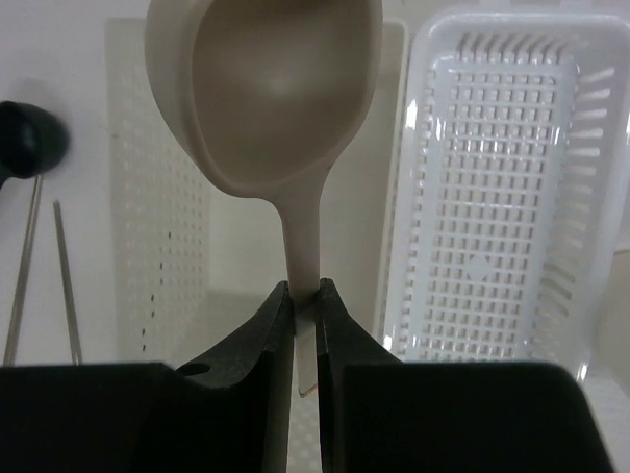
From the look of it, the beige spoon seen at (263, 76) is 11 cm from the camera.
The basket seen at (518, 22) appears at a camera distance of 19 cm.
The 3D distance between the basket seen at (518, 22) and the beige spoon seen at (263, 76) comes to 15 cm.
In this image, the depth of the square box seen at (144, 243) is roughly 20 cm.
The depth gap between point (504, 38) and the farther point (471, 303) is 5 cm.
Point (521, 77) is at a depth of 22 cm.
The depth of point (421, 234) is 25 cm.
